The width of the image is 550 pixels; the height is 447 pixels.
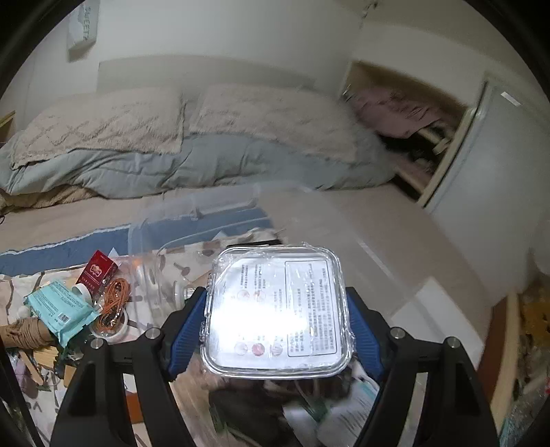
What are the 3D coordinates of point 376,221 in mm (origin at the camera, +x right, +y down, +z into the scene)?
(379, -49, 705)

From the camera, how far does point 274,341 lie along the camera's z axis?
0.094 m

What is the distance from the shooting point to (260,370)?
0.085 metres

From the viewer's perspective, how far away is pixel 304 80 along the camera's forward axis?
970mm

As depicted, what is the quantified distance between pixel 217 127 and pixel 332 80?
3.108ft

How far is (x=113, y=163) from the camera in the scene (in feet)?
1.489

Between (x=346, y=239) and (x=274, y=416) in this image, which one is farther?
(x=346, y=239)

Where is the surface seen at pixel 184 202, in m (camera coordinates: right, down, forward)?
(-0.114, -0.042, 0.251)

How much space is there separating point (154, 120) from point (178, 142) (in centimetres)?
11.0

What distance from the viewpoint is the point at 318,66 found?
0.934 metres

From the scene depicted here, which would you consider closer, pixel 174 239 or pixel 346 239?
pixel 174 239

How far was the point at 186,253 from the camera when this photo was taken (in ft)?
1.323

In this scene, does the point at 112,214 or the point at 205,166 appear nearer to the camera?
the point at 112,214

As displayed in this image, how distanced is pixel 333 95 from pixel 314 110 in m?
0.574

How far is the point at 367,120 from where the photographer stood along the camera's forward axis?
1.012 m

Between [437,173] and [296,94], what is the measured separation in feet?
2.460

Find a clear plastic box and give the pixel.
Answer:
[279, 309]

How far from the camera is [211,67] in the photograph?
725 millimetres
